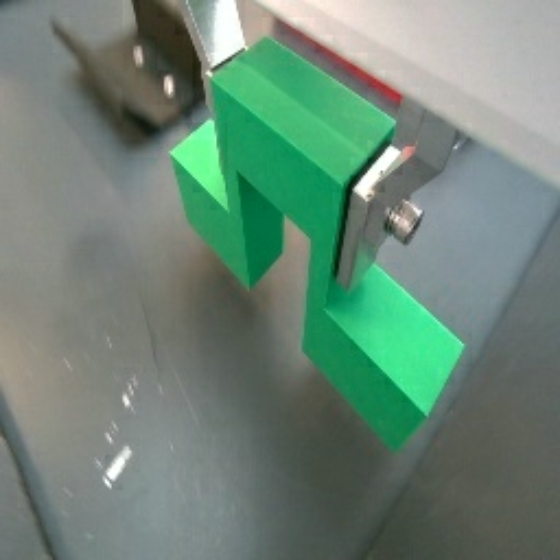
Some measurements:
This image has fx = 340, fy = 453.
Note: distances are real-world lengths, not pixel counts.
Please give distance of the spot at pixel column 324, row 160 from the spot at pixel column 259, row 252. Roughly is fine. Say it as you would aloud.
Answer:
Nine centimetres
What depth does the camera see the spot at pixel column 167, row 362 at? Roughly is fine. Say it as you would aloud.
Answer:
Twenty-one centimetres
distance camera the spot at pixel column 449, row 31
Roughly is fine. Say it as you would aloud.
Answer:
Six centimetres
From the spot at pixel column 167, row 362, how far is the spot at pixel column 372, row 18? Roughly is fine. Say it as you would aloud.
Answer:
Eighteen centimetres
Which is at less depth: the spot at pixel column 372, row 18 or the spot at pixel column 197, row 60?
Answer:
The spot at pixel column 372, row 18
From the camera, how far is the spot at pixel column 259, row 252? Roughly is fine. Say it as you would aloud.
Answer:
Nineteen centimetres
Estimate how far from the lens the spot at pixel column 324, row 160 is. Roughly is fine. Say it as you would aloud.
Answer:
Eleven centimetres
